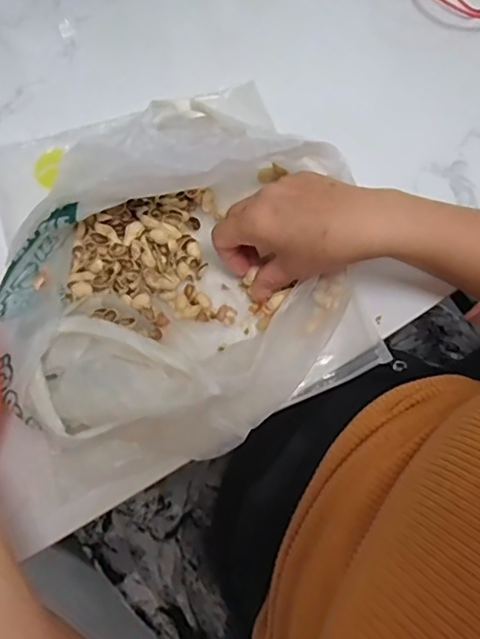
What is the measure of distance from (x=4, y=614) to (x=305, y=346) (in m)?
0.23

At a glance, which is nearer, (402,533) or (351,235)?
(402,533)

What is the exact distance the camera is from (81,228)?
43.1cm

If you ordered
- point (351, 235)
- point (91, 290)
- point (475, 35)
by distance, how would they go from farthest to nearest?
1. point (475, 35)
2. point (91, 290)
3. point (351, 235)

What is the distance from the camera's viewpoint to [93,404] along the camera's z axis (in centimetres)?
35.6

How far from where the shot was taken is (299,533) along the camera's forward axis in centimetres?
37.0

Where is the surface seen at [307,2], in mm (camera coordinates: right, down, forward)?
(76, -358, 554)

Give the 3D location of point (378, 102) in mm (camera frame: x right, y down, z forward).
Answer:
(158, -248, 568)

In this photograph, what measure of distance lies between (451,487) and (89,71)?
0.51 meters

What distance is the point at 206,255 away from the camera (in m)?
0.44

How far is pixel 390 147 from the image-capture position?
590 mm

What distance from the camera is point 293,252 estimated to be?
363 mm

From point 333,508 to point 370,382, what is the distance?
0.11 metres

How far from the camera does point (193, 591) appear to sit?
528 mm

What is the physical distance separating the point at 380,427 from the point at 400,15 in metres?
0.45

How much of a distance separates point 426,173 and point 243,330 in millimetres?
224

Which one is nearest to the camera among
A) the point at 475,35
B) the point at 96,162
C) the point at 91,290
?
the point at 96,162

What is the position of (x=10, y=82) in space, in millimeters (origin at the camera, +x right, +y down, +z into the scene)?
(-222, -230, 514)

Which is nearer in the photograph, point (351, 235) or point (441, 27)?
point (351, 235)

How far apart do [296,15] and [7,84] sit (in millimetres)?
314

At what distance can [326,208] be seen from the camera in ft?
1.14

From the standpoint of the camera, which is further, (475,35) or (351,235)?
(475,35)

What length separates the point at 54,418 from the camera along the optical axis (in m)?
0.36
